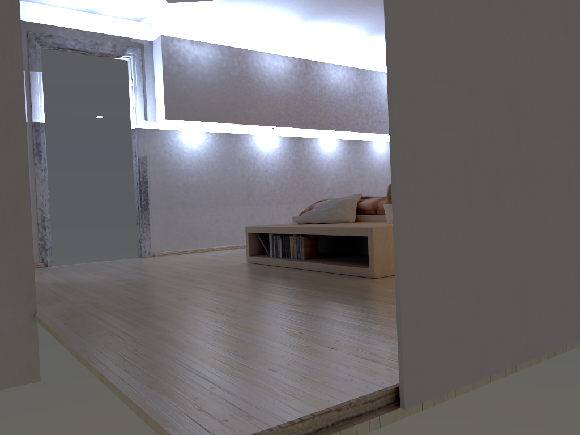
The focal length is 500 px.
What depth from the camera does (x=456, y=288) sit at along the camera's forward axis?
1.18m

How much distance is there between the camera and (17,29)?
2.35 meters

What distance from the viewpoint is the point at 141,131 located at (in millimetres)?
5057

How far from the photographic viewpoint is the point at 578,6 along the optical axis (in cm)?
154

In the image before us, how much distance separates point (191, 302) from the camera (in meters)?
2.49

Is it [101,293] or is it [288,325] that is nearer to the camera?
[288,325]

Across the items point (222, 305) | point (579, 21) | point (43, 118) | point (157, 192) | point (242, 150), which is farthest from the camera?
point (242, 150)

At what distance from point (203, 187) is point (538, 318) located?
14.5 feet

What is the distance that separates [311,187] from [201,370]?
500cm

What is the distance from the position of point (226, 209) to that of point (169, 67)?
1.61 meters

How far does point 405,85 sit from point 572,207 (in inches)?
30.5

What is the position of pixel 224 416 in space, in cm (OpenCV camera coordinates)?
(-14, 43, 109)

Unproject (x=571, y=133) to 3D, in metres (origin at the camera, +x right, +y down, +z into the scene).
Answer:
(0.85, -0.25, 1.51)

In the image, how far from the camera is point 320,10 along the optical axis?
4977 millimetres

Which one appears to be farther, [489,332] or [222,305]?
[222,305]

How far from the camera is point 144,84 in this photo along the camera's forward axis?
5.09m

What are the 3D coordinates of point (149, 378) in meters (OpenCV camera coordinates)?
(-0.38, 0.44, 1.36)

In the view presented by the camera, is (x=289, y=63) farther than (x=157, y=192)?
Yes

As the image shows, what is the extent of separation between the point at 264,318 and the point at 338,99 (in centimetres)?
469

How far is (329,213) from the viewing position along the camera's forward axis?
13.0ft

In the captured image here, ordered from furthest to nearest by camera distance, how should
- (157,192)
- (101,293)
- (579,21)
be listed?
(157,192), (101,293), (579,21)

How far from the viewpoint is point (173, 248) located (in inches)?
207

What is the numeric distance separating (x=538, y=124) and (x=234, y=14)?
13.7 ft
